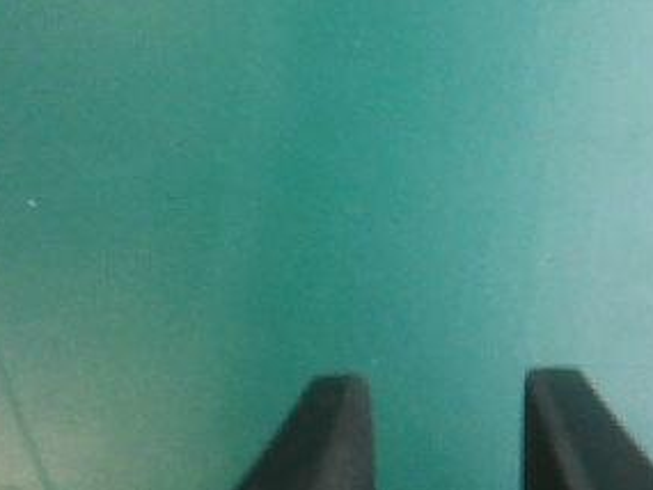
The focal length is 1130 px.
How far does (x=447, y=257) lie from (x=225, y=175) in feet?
0.170

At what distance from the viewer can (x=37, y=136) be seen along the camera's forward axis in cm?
25.7

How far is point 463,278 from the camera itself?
0.787 ft

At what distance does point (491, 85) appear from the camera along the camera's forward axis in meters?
0.247

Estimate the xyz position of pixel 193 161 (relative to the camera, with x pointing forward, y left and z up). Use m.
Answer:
(0.252, 0.029, 0.019)

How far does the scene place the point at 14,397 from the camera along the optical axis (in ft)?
0.807

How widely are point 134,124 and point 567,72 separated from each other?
9.7 centimetres

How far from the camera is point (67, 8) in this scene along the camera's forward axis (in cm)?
26.2

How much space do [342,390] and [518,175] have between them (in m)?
0.139

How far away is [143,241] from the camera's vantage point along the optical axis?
24.9 cm

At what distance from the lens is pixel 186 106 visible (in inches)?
10.02

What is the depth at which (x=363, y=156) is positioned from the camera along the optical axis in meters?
0.247

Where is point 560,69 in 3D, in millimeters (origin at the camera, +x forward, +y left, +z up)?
(246, -52, 39)

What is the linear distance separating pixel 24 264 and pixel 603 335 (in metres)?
0.124

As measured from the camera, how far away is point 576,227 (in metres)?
0.239

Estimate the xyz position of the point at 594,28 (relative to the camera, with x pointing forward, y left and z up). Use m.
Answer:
(0.247, -0.060, 0.049)

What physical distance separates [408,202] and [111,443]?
3.09 inches
